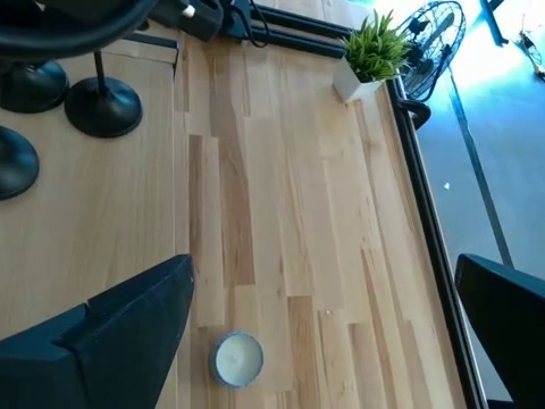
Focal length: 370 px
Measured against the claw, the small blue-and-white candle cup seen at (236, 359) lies left.
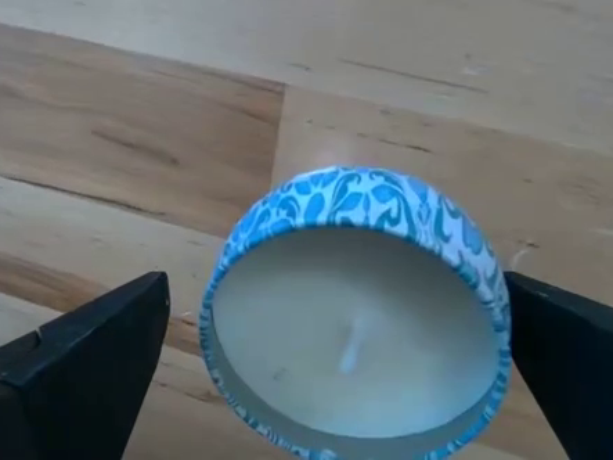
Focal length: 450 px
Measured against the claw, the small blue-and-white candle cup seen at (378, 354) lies right.
